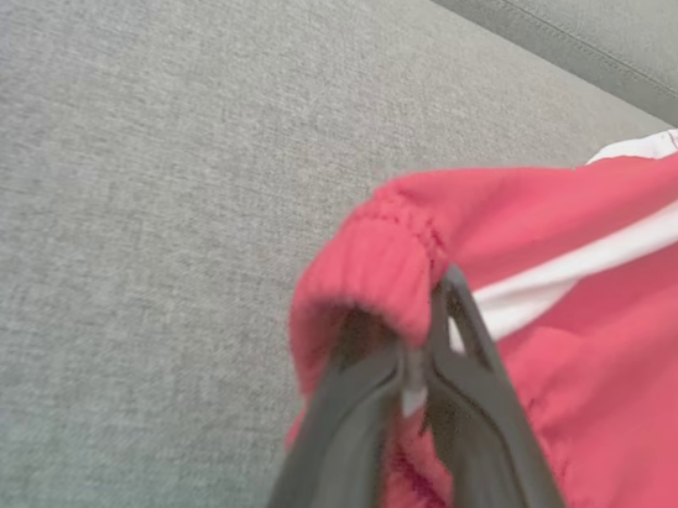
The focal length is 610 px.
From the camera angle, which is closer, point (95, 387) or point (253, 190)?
point (95, 387)

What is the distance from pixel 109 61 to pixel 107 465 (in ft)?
0.376

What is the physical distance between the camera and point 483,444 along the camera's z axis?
6.9cm

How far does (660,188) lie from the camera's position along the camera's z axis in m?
0.177

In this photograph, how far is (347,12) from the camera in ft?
0.863

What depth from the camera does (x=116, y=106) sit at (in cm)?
17.3

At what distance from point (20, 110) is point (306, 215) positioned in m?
0.078

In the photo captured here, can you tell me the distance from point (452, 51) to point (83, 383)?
23.1 centimetres

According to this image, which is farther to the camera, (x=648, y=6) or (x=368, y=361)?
(x=648, y=6)

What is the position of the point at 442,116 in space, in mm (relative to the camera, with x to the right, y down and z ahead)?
(42, -56, 243)

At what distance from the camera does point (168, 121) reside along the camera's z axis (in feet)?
0.585

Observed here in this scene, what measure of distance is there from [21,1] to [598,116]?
0.916ft

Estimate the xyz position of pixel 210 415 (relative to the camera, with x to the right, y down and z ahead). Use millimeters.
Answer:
(-28, 36, 139)

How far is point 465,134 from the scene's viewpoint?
243 mm

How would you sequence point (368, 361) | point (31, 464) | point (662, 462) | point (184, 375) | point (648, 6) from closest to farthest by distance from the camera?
1. point (368, 361)
2. point (31, 464)
3. point (184, 375)
4. point (662, 462)
5. point (648, 6)

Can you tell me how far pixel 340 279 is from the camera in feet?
0.291

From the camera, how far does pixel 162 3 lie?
0.682ft

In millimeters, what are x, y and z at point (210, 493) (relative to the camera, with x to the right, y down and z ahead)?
(-26, 50, 131)

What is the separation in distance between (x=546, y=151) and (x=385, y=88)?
3.27 inches

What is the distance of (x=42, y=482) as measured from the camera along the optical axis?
0.396 ft

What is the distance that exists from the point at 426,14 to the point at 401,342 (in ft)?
0.871

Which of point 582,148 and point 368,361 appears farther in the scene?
point 582,148

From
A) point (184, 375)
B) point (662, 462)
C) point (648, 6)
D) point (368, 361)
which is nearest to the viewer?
point (368, 361)
